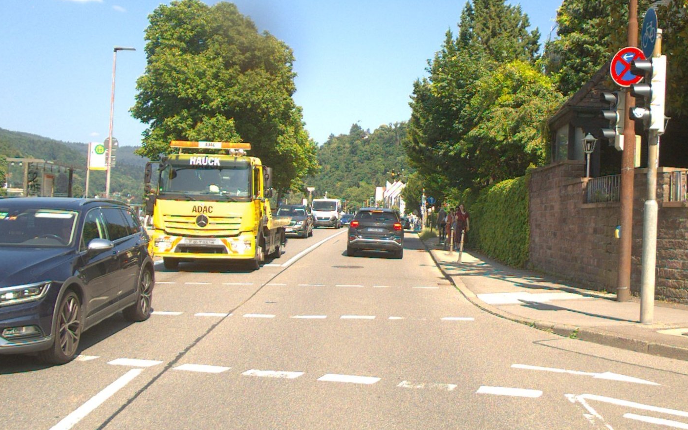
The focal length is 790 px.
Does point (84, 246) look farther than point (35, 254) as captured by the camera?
Yes

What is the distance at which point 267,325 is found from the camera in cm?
1003

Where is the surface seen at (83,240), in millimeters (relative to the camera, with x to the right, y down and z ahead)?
(-2689, 252, 8368)

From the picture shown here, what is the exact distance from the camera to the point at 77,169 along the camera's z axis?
2905cm

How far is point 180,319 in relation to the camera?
1066cm

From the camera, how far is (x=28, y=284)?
7.24 meters

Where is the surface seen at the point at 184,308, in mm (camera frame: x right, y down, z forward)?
(-2363, 1319, 11946)

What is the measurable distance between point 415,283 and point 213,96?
46721 mm

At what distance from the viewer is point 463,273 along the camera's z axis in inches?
701

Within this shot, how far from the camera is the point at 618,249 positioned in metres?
13.1

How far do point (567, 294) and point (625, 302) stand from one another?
1315 millimetres

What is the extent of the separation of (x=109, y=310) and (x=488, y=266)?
13627mm

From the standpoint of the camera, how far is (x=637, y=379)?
6787 millimetres

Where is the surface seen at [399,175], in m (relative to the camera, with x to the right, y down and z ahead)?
(5.44, -3.74, 76.93)

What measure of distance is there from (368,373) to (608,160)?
1438 cm

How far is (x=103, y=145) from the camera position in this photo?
1297 inches

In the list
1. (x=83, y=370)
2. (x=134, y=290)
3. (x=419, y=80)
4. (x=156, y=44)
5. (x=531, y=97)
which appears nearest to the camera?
(x=83, y=370)

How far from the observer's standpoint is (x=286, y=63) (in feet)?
216

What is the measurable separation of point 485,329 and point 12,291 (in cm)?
534

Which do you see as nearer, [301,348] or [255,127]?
[301,348]

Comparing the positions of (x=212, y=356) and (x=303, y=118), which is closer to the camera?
(x=212, y=356)

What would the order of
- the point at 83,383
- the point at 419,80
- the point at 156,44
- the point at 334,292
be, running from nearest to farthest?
the point at 83,383
the point at 334,292
the point at 419,80
the point at 156,44

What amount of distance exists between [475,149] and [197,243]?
1304 cm
